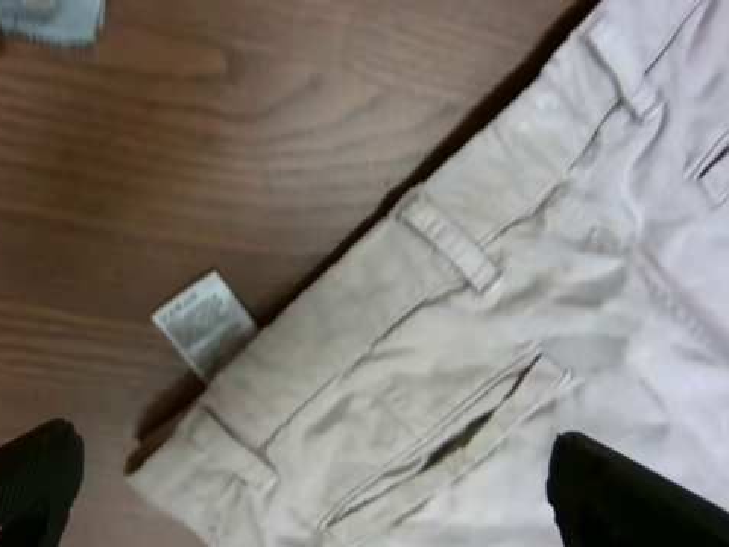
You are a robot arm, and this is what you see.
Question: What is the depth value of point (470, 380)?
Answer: Maybe 259 mm.

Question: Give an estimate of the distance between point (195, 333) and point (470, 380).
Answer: About 140 mm, straight-line.

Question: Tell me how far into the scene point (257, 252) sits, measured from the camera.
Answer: Roughly 221 mm from the viewpoint.

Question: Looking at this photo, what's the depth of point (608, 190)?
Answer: Maybe 252 mm.

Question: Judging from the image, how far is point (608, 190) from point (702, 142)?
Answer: ~53 mm

